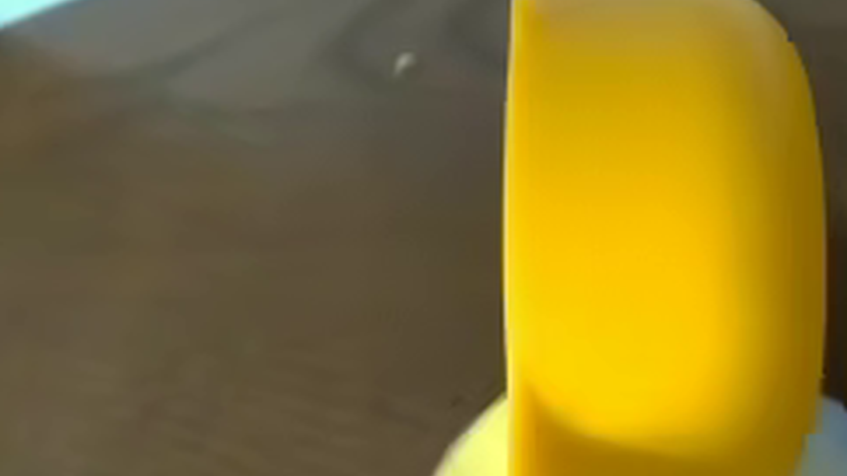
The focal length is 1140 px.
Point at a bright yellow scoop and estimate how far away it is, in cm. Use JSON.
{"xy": [666, 208], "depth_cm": 10.1}
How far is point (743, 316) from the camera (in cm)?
10.0
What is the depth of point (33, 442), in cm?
68.0
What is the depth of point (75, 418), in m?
0.652
